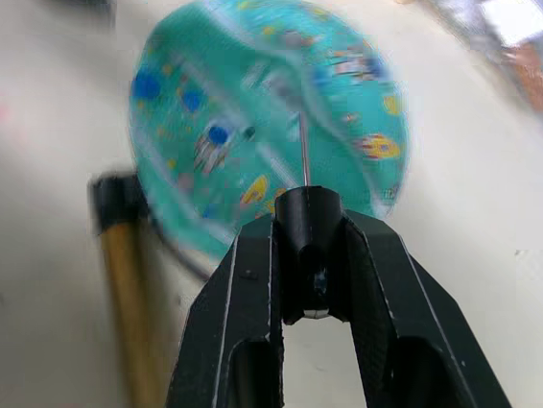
(1) What's the distance from my viewpoint to the spot at [313, 213]?
Solution: about 8.8 cm
(2) From where this photo was taken, how far away is the spot at [343, 318]?
Solution: about 8.4 cm
(3) How far from the camera would you say the spot at [200, 65] is?
Solution: about 23.0 cm
(4) Need to know if the spot at [526, 52] is further from the camera than the spot at [196, 243]. True or false?
Solution: true
(5) How distant is the spot at [313, 213] from the spot at [200, 65]?
Solution: about 17.5 cm
